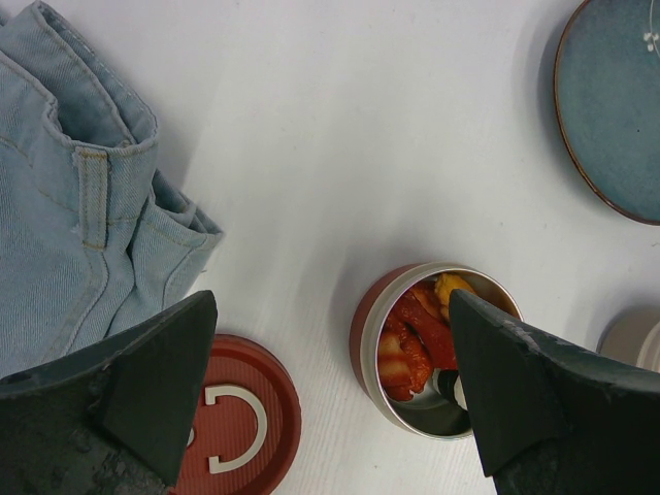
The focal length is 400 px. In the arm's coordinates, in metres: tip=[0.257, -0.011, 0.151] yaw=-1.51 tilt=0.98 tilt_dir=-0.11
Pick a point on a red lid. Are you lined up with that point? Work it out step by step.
Red lid: pixel (245, 425)
Where the gripper would land if it went straight down: (284, 289)
Offset right in the image ≈ -0.026 m
Offset up in the image ≈ -0.088 m
Image right, in the arm's axes = (cos(yaw), sin(yaw)) = (cos(-1.51), sin(-1.51)) = (0.061, -0.998)
Image up, in the arm's axes = (-sin(yaw), cos(yaw)) = (0.998, 0.061)
Move = offset right × image right + offset up × image up = -0.026 × (0.061, -0.998) + (-0.088) × (0.998, 0.061) = (-0.089, 0.021) m
Target = tip + move = (0.257, -0.011) + (-0.089, 0.021) = (0.168, 0.010) m
Distance to move = √((-0.089)² + 0.021²) = 0.091 m
Lined up (within 0.02 m)? 0.091 ≥ 0.02, so no
